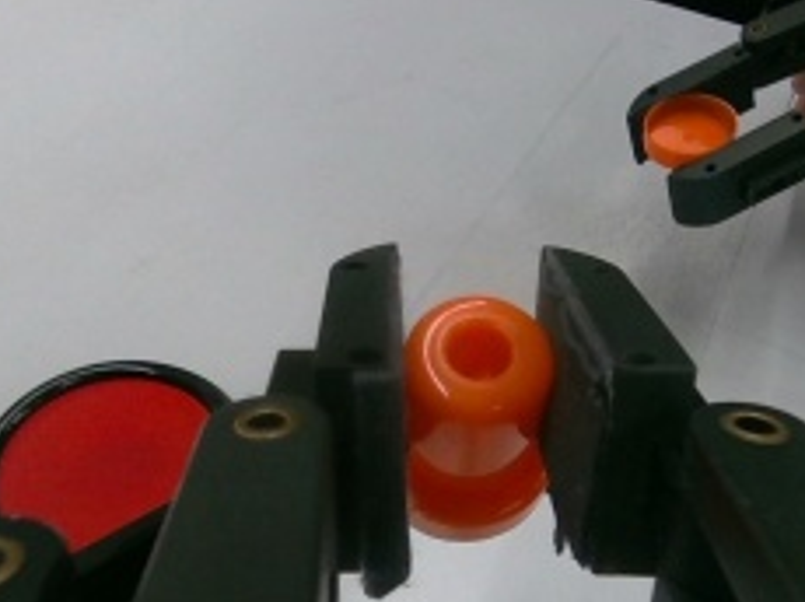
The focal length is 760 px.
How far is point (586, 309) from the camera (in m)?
0.09
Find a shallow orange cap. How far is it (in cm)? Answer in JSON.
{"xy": [691, 117], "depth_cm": 23.3}
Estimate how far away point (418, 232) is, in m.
0.28
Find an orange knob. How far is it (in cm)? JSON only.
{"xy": [481, 365], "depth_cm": 9.8}
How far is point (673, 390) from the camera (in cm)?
7.7
